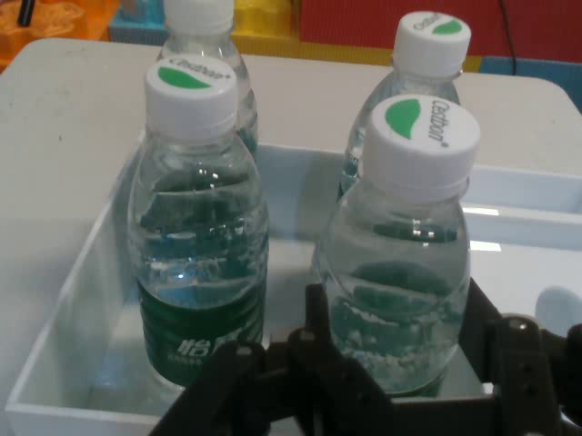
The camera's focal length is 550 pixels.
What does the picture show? A black gripper is at a clear plastic bottle with a white cap, with three similar bottles nearby and a white tray on a pale table.
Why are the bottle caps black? The bottle caps aren't black; they are white with a green leaf-like mark.
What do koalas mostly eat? Koalas mostly eat eucalyptus leaves.
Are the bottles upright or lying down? The bottles are all standing upright.
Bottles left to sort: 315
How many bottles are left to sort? There are 315 bottles left to sort.
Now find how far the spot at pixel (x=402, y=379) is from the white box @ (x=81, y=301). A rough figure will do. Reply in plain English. Best guess: 16 centimetres.
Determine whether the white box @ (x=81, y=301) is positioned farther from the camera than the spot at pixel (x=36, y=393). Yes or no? Yes.
